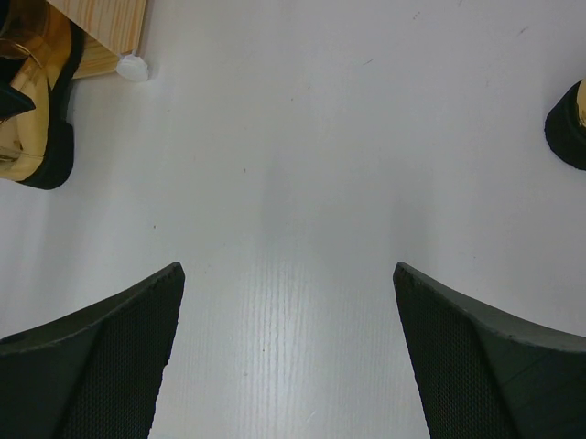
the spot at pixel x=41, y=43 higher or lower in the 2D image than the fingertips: higher
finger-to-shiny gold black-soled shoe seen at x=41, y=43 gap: 44 cm
